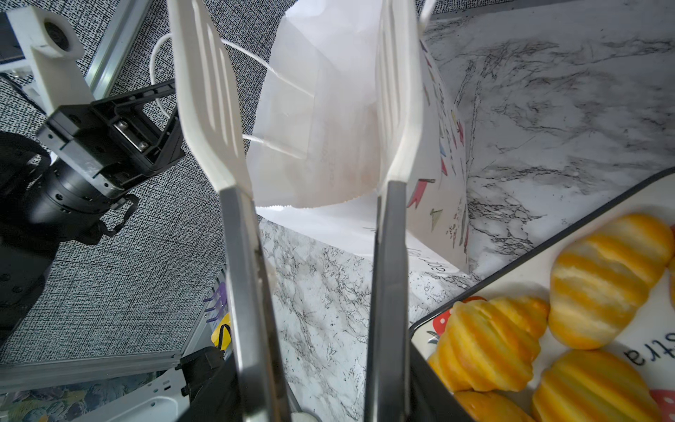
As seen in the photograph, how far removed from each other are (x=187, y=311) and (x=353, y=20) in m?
0.783

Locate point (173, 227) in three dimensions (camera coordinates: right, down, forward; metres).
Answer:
(-0.384, 0.057, 0.588)

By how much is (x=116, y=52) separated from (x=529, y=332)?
699 millimetres

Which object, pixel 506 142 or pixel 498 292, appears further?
pixel 506 142

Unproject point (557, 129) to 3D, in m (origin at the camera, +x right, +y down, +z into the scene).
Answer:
(0.286, -0.084, 0.292)

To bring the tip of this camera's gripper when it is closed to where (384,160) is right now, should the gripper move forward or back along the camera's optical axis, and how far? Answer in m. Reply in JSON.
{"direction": "back", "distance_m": 0.018}

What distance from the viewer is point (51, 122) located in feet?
0.561

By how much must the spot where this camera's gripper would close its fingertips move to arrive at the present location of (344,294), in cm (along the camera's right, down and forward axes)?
(3.1, 10.0, 32.1)

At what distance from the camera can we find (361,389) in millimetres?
348

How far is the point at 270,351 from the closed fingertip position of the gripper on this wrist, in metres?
0.041

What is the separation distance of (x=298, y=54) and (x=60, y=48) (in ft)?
0.626

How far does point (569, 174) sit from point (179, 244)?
2.484 feet

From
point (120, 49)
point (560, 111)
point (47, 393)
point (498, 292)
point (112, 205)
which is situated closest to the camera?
point (112, 205)

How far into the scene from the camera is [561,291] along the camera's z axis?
225mm

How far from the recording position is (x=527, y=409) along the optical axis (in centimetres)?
23.3

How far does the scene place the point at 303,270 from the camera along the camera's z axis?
49.4 cm

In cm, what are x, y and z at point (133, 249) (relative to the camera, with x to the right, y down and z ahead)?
(-45.5, 10.3, 55.4)

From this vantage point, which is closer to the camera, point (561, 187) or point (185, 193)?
point (561, 187)

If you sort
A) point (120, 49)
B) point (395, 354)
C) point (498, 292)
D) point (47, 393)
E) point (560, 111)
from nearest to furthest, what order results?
1. point (395, 354)
2. point (498, 292)
3. point (560, 111)
4. point (120, 49)
5. point (47, 393)

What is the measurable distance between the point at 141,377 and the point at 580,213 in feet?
3.230

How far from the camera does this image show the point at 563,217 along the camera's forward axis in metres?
0.265

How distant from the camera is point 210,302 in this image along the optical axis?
26.81 inches

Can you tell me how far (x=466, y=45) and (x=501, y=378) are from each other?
45.7 centimetres

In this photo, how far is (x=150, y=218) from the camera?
55.4 centimetres

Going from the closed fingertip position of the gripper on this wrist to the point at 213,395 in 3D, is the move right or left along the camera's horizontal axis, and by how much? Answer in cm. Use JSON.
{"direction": "left", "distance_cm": 2.6}

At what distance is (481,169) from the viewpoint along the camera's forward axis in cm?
33.4

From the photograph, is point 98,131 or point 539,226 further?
point 539,226
